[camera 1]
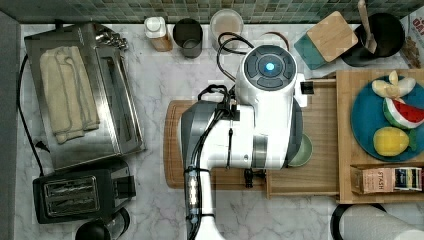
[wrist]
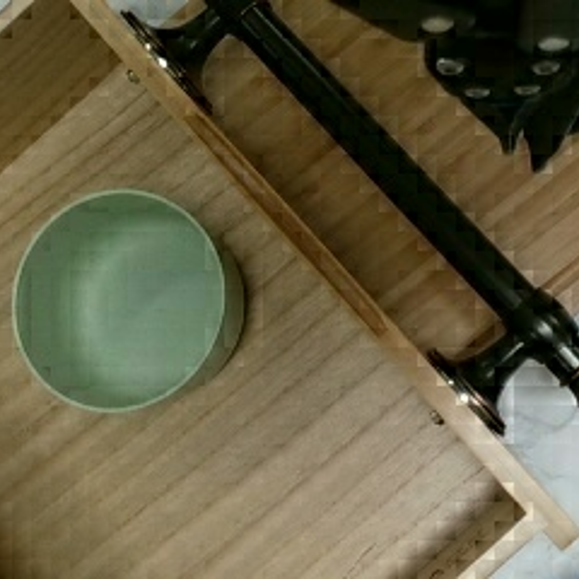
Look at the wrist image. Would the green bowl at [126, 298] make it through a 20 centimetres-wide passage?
yes

